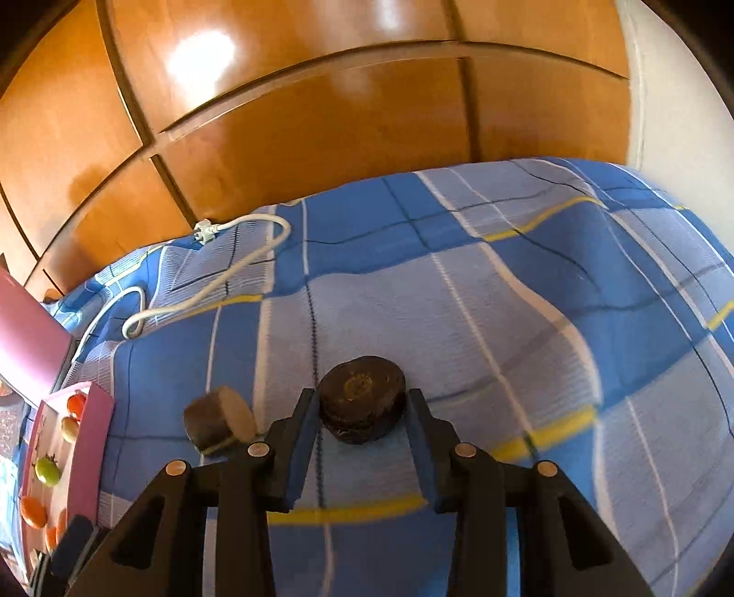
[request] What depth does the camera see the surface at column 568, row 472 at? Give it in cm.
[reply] 8.3
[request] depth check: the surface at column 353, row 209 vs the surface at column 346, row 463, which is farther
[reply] surface at column 353, row 209
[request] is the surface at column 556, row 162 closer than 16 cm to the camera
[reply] nope
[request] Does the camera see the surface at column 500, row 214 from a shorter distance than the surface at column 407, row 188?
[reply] yep
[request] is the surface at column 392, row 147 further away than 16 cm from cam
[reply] yep
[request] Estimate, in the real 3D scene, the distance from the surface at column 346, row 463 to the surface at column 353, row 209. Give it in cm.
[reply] 21.8
